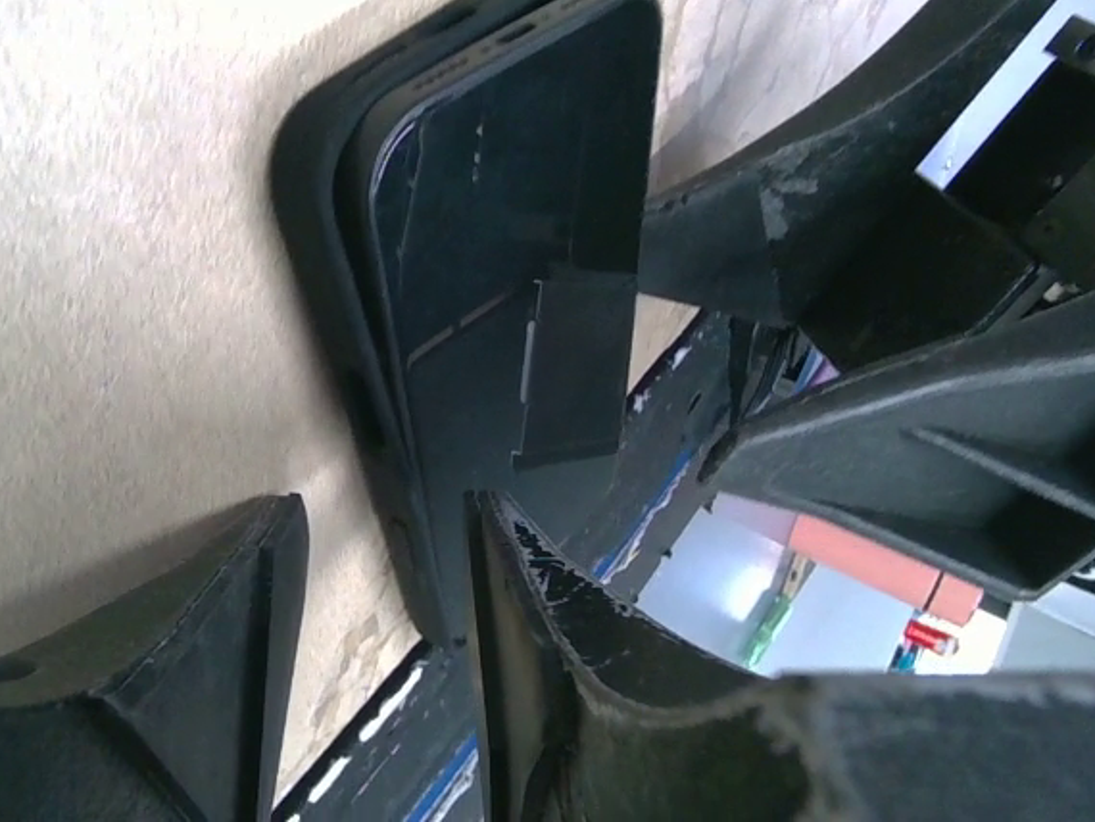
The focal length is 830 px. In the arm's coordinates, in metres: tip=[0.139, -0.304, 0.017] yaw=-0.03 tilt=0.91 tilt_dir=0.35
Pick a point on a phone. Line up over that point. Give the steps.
Phone: at (490, 196)
Spot straight below the gripper: (321, 472)
Offset right in the picture ≈ 0.022 m
Offset up in the picture ≈ 0.053 m
Picture right, in the arm's axes = (cos(yaw), sin(yaw)) = (cos(-0.03), sin(-0.03)) = (1.000, -0.030)
Picture up, in the arm's axes = (-sin(yaw), cos(yaw)) = (0.030, 1.000)
Move = offset right × picture right + offset up × picture up = 0.022 × (1.000, -0.030) + 0.053 × (0.030, 1.000) = (0.024, 0.052) m
Target = tip + move = (0.139, -0.304) + (0.024, 0.052) = (0.163, -0.252) m
Distance to move = √(0.024² + 0.052²) = 0.057 m
Lined up to begin with (within 0.02 m)? 0.057 ≥ 0.02, so no
